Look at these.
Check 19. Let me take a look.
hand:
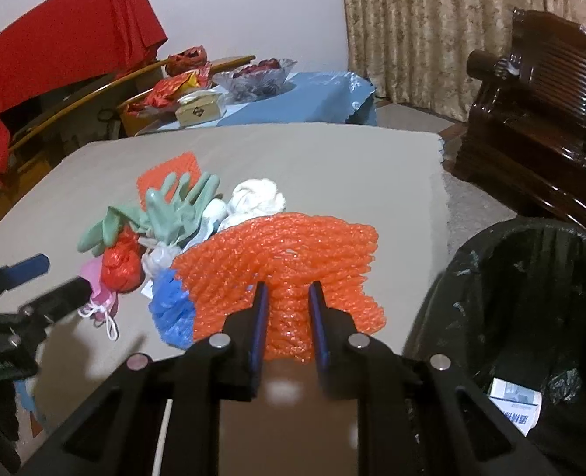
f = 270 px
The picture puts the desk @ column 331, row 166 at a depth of 363 mm.
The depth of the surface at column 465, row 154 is 1012 mm.
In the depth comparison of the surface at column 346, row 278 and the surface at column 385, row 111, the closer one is the surface at column 346, row 278.
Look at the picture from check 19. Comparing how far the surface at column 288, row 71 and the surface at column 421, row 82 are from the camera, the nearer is the surface at column 288, row 71.
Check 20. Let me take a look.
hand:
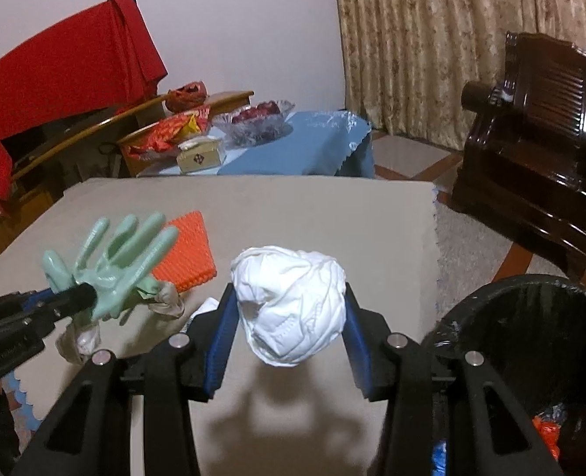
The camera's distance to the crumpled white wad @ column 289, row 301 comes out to 98 mm.
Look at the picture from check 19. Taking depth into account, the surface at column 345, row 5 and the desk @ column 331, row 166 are 2455 mm apart.
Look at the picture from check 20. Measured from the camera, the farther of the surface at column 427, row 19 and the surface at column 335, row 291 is the surface at column 427, row 19.
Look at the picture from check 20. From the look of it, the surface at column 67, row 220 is 602 mm from the camera.
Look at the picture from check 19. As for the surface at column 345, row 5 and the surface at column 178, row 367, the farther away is the surface at column 345, row 5.
